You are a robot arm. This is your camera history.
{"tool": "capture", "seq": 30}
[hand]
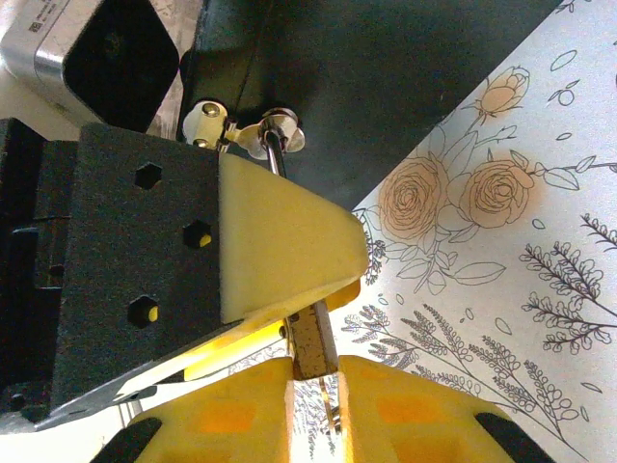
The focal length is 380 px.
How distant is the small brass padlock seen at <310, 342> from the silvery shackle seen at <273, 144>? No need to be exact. Approx. 7 centimeters.
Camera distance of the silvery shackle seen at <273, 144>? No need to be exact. Approx. 12 centimeters.
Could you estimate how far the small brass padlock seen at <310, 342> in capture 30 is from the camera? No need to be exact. Approx. 9 centimeters.
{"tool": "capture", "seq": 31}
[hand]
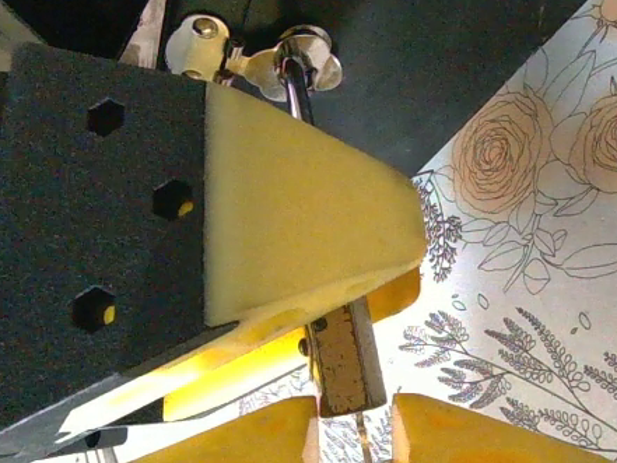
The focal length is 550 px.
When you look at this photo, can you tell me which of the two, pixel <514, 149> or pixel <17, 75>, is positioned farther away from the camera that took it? Pixel <514, 149>.
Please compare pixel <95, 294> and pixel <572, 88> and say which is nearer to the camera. Pixel <95, 294>.
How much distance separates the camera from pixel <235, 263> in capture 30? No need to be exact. Approx. 7 centimeters.
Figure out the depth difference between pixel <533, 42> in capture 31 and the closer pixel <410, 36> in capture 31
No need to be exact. Approx. 2 centimeters.
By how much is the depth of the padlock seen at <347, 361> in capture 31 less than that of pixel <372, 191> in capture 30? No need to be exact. 11 centimeters.
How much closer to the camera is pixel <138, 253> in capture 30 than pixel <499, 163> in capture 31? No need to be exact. 9 centimeters.
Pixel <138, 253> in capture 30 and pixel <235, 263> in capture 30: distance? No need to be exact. Approx. 2 centimeters.
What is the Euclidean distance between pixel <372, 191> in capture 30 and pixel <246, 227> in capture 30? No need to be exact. Approx. 13 centimeters.
